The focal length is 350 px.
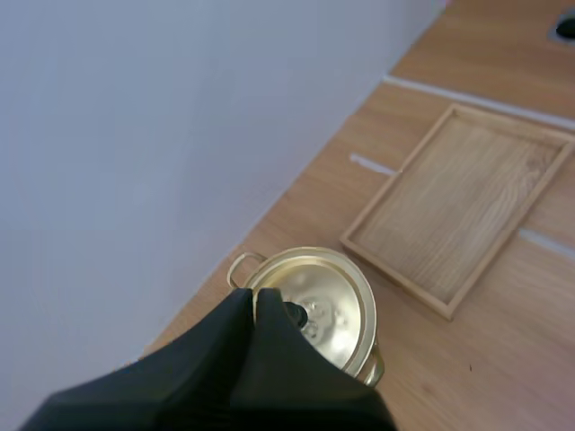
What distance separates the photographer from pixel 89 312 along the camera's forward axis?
0.422m

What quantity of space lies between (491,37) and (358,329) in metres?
0.517

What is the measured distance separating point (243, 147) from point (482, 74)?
1.247 ft

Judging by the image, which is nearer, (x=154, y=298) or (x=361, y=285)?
(x=361, y=285)

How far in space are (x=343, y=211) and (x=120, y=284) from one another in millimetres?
311

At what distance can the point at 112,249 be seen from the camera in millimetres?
406

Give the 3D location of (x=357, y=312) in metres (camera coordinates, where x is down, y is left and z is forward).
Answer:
(0.104, -0.066, 0.355)

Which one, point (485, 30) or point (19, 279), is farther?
point (485, 30)

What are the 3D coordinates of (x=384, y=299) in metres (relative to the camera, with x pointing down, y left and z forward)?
(0.107, -0.113, 0.423)

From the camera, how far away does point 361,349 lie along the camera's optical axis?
0.336 metres

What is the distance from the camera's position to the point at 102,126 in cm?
34.1

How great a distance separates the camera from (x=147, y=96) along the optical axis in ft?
1.175

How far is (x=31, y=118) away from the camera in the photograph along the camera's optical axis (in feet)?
0.983

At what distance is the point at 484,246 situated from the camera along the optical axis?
39.9 cm

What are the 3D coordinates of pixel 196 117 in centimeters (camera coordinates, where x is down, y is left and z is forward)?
(-10.8, 11.0, 40.5)

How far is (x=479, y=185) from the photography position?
0.437 metres

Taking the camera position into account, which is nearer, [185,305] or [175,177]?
[175,177]

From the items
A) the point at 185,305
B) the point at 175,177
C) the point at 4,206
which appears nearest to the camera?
the point at 4,206

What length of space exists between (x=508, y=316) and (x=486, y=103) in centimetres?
30.3

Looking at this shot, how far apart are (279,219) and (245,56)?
0.242 m

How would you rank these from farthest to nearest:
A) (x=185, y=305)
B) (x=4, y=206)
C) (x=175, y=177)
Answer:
(x=185, y=305), (x=175, y=177), (x=4, y=206)

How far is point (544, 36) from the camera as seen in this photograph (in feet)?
1.697

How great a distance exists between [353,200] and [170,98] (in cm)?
28.0
